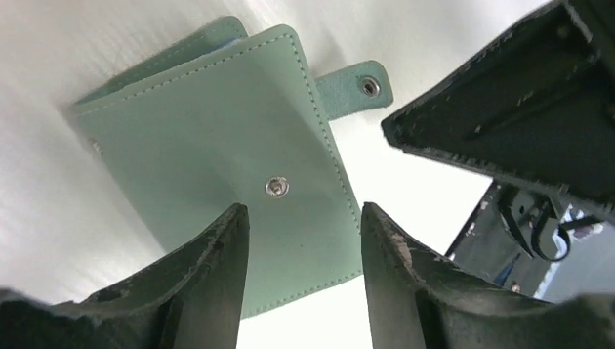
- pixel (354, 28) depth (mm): 208
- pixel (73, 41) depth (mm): 143
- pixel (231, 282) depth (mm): 110
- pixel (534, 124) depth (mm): 140
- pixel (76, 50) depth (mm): 144
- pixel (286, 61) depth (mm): 136
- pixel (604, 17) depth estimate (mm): 120
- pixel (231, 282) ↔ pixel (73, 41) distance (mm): 101
